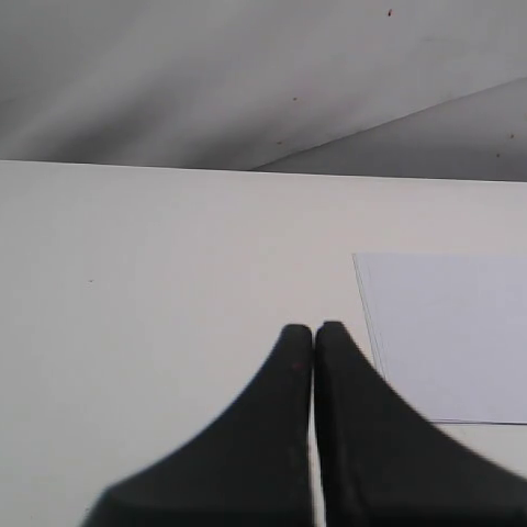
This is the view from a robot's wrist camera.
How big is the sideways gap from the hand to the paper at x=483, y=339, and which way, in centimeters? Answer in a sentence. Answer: To line the gripper up with the paper at x=483, y=339, it needs to move 13.9 cm right.
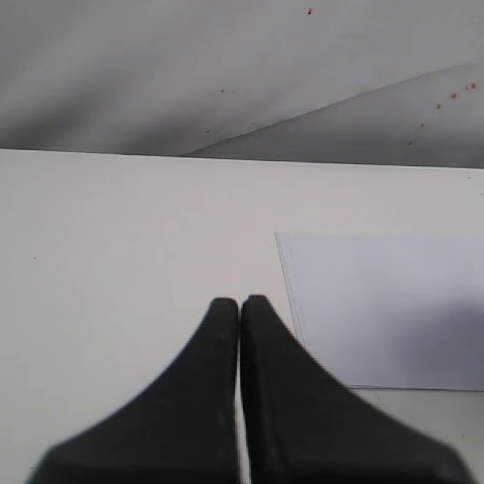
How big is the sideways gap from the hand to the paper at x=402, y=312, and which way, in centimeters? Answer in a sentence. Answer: To line the gripper up with the paper at x=402, y=312, it needs to move 14.5 cm right.
